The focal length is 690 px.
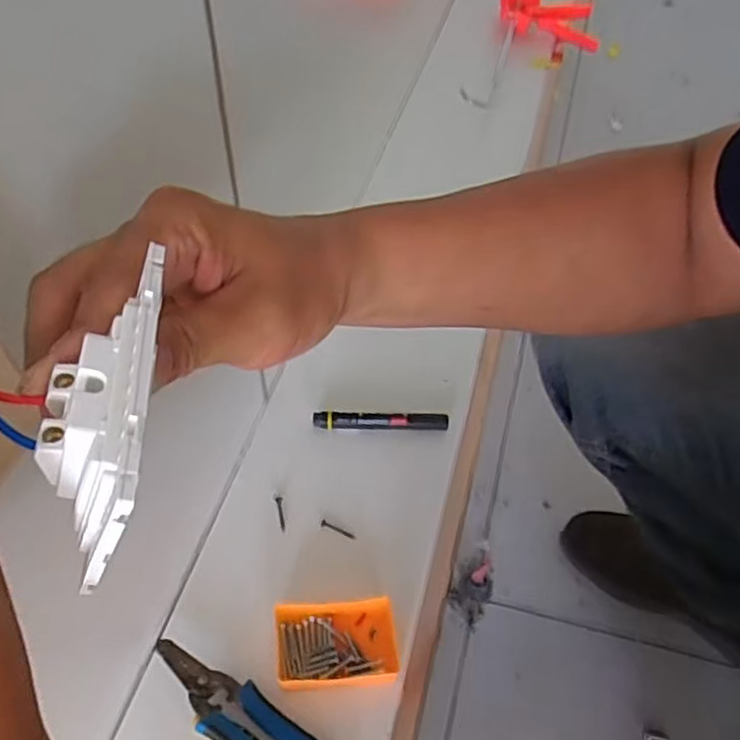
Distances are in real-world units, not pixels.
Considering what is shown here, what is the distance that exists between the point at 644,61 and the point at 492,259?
119.9 centimetres

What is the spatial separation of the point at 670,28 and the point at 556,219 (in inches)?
50.25

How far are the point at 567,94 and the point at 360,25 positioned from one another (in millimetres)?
402

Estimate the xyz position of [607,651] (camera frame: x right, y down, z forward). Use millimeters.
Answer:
(249, 298, 713)

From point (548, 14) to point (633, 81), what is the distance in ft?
1.087

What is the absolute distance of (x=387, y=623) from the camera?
53.5 centimetres

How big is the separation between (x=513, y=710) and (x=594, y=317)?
48.1 centimetres

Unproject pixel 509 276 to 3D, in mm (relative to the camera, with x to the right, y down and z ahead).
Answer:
(67, -44, 348)

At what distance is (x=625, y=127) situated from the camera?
1272mm

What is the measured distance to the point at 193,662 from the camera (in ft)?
1.667

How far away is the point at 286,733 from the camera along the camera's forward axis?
476mm

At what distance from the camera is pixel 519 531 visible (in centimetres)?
80.5

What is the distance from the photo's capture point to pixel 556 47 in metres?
1.101

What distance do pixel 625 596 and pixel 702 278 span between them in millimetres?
484

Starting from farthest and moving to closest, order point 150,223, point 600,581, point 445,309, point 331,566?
point 600,581
point 331,566
point 445,309
point 150,223

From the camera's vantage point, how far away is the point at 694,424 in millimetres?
461

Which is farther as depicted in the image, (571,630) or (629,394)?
(571,630)

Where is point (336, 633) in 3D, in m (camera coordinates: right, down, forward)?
(-0.026, 0.211, 0.533)

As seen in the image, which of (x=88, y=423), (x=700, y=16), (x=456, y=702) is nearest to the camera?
(x=88, y=423)

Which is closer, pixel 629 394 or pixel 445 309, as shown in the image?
pixel 445 309

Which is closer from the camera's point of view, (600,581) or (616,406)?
(616,406)

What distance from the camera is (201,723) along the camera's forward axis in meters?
0.463

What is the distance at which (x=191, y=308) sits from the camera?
254 millimetres
